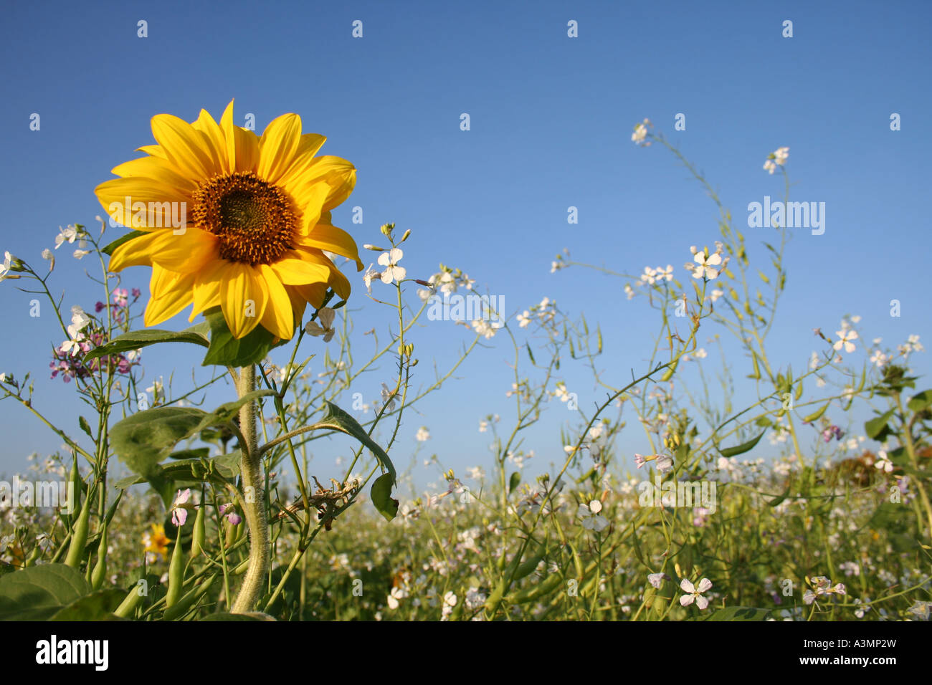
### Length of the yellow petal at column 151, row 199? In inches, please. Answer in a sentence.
The length of the yellow petal at column 151, row 199 is about 2.2in.

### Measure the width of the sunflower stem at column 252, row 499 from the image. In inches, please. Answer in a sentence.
To fit around the sunflower stem at column 252, row 499, the fingers should spread 0.4in.

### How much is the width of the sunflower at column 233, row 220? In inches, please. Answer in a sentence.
The span of the sunflower at column 233, row 220 from edge to edge is 6.4in.

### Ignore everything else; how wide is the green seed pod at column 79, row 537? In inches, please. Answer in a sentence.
The physical width of the green seed pod at column 79, row 537 comes out to 0.4in.

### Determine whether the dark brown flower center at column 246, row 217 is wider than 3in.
no

